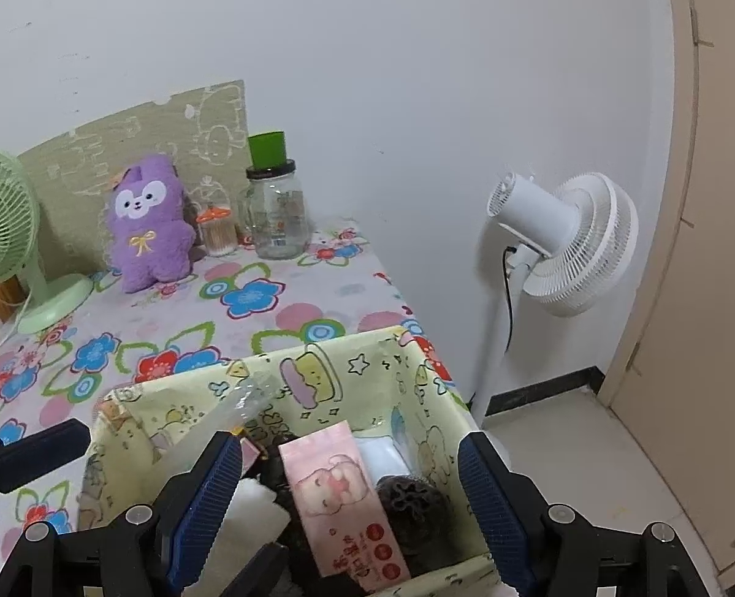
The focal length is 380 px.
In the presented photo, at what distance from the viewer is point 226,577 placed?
0.115m

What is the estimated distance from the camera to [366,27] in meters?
0.525

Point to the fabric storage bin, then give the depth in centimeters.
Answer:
[303,375], 22.0 centimeters

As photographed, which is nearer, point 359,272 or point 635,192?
point 359,272

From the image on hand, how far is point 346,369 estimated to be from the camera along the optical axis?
0.744 feet

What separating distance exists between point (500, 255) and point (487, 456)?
789 millimetres

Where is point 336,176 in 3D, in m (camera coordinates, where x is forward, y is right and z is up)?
(0.653, -0.053, 0.220)

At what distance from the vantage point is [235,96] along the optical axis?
0.537 meters

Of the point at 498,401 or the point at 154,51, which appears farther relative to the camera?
the point at 498,401

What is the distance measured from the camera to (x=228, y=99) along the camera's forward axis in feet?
1.761

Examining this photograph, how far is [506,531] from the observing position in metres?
0.071

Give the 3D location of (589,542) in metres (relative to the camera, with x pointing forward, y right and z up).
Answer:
(0.058, 0.049, -0.050)

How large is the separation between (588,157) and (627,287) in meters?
0.466

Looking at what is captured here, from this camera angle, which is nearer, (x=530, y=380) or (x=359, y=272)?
(x=359, y=272)

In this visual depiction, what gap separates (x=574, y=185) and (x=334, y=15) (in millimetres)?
526

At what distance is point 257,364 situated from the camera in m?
0.209

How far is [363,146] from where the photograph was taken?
2.087 feet

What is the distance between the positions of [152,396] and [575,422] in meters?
1.315
